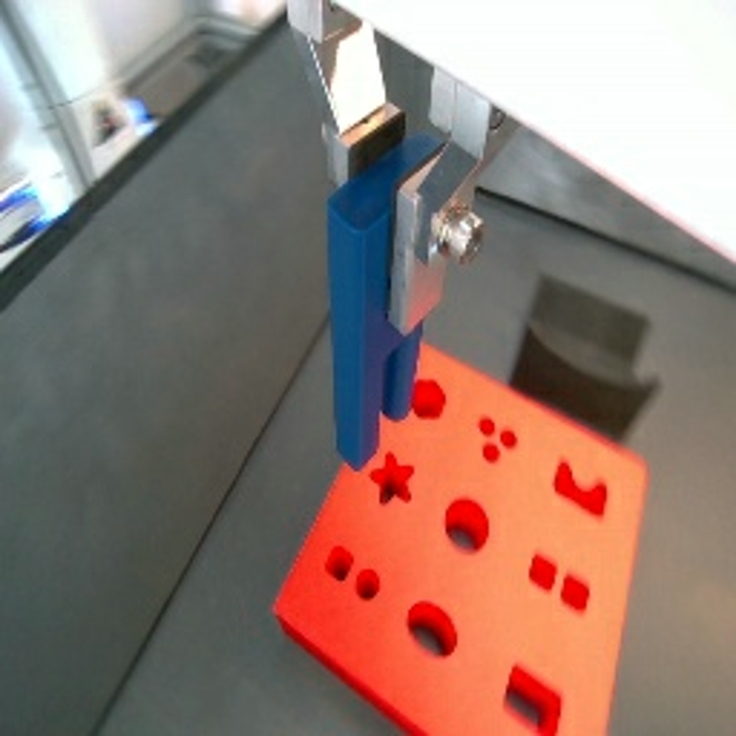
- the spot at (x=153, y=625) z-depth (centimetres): 37.7
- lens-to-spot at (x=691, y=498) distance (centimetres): 42.0
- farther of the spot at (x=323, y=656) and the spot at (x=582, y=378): spot at (x=582, y=378)
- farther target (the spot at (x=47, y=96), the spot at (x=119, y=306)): spot at (x=47, y=96)
